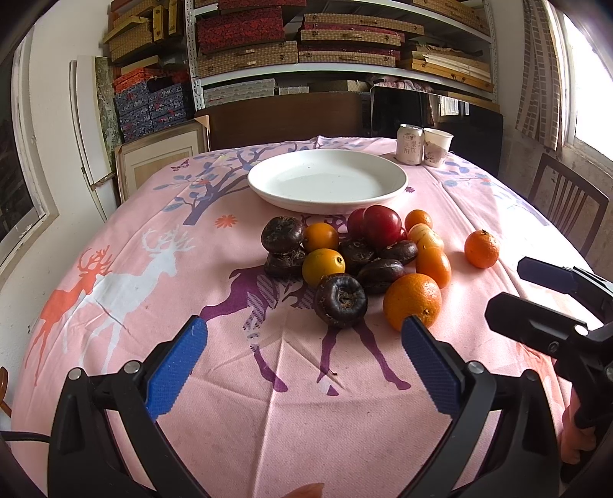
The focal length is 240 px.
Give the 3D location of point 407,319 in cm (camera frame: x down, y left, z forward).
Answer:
(3.3, -5.1, 10.6)

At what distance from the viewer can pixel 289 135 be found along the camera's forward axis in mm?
1142

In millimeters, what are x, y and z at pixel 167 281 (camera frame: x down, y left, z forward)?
(33, 150, 230)

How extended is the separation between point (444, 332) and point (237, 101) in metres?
1.316

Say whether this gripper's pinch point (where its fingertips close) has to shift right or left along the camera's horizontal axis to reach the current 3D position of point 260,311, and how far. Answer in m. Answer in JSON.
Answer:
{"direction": "left", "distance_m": 0.037}

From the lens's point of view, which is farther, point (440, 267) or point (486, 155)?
point (486, 155)

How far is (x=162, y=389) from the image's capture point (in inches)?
2.45

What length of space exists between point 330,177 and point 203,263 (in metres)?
0.268

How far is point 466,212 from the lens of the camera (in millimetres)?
308

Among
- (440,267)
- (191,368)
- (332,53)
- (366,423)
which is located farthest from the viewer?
(332,53)

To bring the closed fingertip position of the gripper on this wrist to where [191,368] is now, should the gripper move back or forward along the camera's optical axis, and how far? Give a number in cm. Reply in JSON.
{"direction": "back", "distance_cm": 4.3}

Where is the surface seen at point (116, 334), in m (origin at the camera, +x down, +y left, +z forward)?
(0.082, 0.187, 0.170)

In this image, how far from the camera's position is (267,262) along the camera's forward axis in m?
0.228

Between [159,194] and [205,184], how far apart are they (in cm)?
10.6

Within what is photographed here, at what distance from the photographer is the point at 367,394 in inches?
5.28

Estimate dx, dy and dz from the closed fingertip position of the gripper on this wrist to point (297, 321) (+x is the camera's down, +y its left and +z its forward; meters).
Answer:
(0.023, 0.004, 0.059)

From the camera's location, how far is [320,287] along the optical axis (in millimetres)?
176

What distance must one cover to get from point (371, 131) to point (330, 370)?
3.992 ft

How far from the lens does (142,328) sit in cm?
18.0

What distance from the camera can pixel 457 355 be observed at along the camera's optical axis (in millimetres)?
70

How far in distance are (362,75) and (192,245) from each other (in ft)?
4.586

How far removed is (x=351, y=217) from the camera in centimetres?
25.8

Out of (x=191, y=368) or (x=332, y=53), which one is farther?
(x=332, y=53)

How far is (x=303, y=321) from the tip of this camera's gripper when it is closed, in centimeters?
6.3

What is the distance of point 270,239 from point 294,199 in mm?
82

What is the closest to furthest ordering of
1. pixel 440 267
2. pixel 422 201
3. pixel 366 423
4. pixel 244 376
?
1. pixel 366 423
2. pixel 244 376
3. pixel 440 267
4. pixel 422 201

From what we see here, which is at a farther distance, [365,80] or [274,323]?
[365,80]
